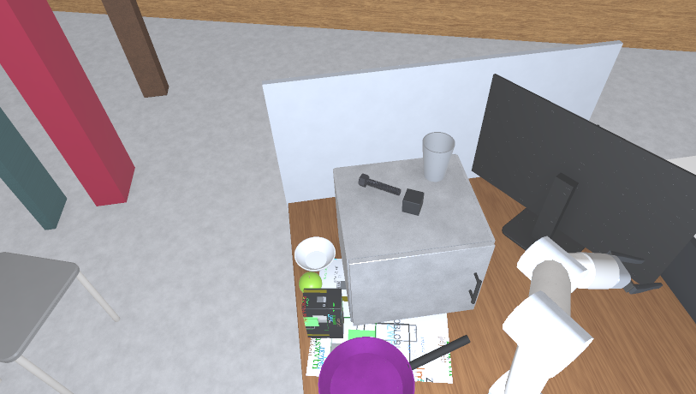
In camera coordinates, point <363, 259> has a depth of 1.05 m.
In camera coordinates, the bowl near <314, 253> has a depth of 1.44 m.
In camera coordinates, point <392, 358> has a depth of 1.19 m.
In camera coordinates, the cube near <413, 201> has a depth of 1.11 m.
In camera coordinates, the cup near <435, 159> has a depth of 1.14 m.
